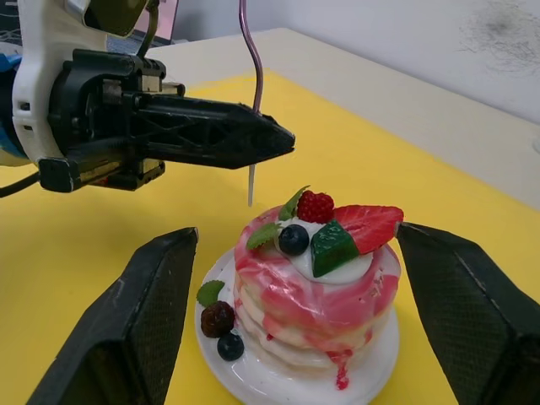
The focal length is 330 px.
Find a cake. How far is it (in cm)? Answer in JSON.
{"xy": [317, 273], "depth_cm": 14.5}
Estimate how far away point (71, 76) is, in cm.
14.1
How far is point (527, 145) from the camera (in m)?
0.443
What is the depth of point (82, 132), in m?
0.144
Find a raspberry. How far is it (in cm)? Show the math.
Pixel: (315, 207)
Edges: (298, 205), (332, 208)
Apparent size = sqrt((332 - 298)^2 + (208 - 205)^2) = 34 px
Actual size: about 1.7 cm
Distance from the camera = focal length * actual size / apparent size = 330 * 1.7 / 34 = 16.5 cm
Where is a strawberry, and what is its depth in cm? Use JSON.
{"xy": [369, 224], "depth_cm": 15.4}
